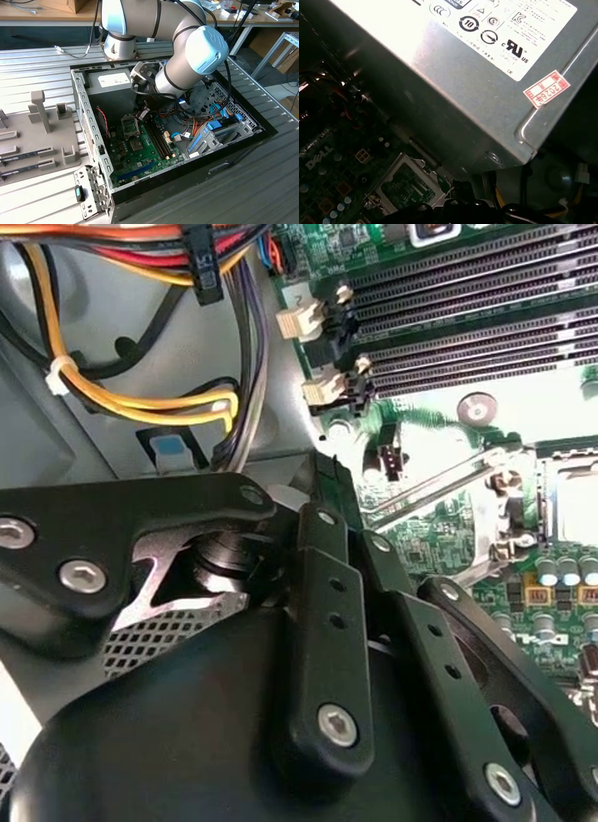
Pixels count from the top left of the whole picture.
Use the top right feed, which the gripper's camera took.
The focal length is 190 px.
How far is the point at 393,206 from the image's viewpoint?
0.169 metres

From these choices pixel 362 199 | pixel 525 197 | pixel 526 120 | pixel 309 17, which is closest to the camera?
pixel 526 120

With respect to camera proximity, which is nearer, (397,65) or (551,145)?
(397,65)

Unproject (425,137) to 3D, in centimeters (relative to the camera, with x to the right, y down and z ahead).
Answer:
(-1.7, 1.9, 14.2)

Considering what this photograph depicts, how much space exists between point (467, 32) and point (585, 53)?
0.041 meters

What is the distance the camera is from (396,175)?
0.588 feet

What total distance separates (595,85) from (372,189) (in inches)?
7.61

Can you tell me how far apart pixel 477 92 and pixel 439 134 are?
0.047 meters

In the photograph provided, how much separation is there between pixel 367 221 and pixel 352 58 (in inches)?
5.22

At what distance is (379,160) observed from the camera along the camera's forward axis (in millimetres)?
182

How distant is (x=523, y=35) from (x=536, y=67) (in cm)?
1.3

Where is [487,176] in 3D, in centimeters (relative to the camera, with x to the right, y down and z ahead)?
(3.5, 5.7, 17.0)

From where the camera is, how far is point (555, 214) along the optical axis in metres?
0.133

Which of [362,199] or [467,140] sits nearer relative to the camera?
[467,140]

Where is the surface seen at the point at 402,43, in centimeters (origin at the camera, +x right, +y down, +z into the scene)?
(-1.4, -2.1, 6.1)

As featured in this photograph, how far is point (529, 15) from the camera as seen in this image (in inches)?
2.72

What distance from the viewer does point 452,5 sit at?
68 mm

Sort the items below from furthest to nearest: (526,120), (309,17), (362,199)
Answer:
(362,199) → (309,17) → (526,120)

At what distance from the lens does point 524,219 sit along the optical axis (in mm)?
90

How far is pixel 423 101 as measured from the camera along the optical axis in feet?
0.245

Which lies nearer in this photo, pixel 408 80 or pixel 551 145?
pixel 408 80

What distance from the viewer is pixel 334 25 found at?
8.4cm
